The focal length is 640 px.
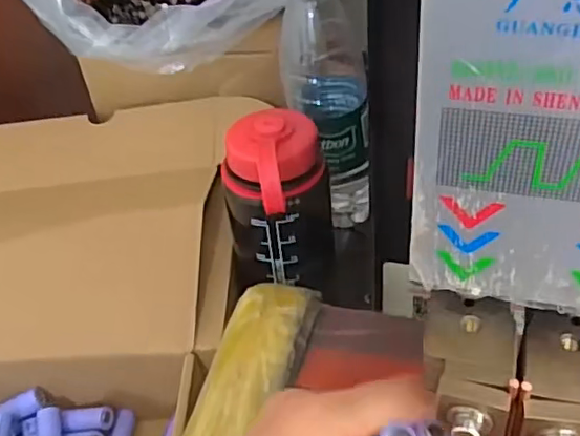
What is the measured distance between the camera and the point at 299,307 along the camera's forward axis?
1.075 feet

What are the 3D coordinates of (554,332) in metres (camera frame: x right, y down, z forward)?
(0.082, 0.035, 0.195)

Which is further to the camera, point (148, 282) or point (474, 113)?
point (148, 282)

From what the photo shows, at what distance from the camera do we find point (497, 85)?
0.140 meters

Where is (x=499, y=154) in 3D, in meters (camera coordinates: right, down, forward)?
(0.051, -0.015, 0.152)

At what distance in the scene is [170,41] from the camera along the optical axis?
1.581 ft

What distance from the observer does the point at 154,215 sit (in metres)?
0.502

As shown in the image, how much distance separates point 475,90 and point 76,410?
0.356 m

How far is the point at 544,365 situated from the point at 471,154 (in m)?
0.074

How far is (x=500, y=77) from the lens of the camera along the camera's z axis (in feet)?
0.456

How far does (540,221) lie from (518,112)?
3.3 centimetres

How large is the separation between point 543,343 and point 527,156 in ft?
0.234

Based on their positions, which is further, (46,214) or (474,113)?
(46,214)

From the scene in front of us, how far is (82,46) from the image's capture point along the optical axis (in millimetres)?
484

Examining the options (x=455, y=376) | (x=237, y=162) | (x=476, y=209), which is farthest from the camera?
(x=237, y=162)

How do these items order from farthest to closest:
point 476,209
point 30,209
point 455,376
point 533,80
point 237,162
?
point 30,209, point 237,162, point 455,376, point 476,209, point 533,80

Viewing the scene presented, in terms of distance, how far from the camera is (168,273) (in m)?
0.505

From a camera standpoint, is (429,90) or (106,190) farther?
(106,190)

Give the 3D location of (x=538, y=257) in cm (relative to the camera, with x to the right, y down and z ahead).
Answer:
(6.6, 1.1, 16.9)

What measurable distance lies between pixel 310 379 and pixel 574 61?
0.702 ft

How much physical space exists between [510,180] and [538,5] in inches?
1.76

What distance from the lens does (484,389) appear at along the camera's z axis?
0.182 m

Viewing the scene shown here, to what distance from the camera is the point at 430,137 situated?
15.4 centimetres
